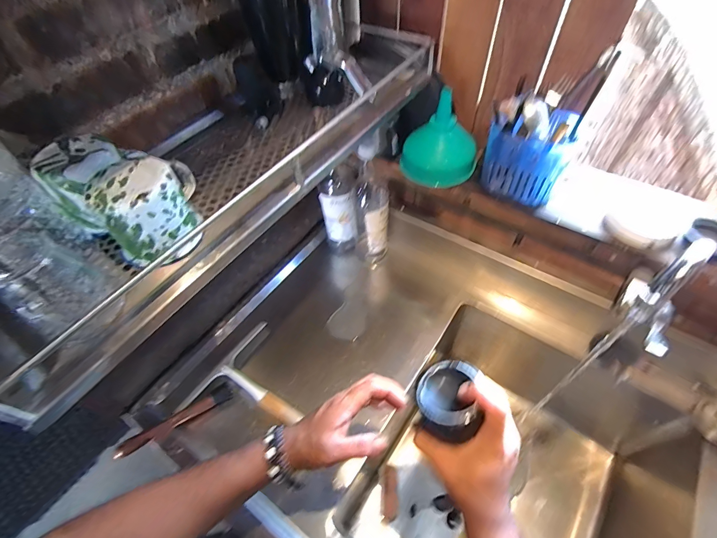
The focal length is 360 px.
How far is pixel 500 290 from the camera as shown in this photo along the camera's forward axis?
764 millimetres

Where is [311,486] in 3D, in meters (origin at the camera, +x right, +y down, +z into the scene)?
(-0.078, 0.358, 0.593)

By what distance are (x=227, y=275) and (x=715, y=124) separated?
173.5 cm

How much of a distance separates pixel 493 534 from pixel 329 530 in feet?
0.967

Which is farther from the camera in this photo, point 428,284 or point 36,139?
point 428,284

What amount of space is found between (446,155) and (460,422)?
0.472 meters

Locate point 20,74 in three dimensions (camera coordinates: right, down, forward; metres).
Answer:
(-0.340, -0.196, 0.362)

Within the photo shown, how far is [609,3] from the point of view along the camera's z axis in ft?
1.546

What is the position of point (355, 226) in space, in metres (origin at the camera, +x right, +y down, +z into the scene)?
(-0.006, -0.098, 0.835)

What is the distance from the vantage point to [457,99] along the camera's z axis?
0.688 metres

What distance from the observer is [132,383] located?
2.104 feet

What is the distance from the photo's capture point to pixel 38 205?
0.327m

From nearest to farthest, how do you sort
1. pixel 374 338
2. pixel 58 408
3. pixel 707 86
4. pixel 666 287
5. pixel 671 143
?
1. pixel 58 408
2. pixel 666 287
3. pixel 374 338
4. pixel 707 86
5. pixel 671 143

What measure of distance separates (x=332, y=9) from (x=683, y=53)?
196.3 centimetres

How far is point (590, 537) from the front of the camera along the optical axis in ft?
2.375

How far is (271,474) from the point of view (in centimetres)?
38.9

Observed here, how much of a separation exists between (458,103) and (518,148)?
198mm

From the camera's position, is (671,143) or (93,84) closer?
(93,84)

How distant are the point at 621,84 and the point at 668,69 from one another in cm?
54.1

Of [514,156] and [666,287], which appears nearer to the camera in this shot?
[666,287]

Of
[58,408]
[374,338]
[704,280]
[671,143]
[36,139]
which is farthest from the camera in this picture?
[671,143]

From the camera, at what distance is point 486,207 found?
70.4 centimetres

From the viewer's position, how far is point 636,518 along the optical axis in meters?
0.666
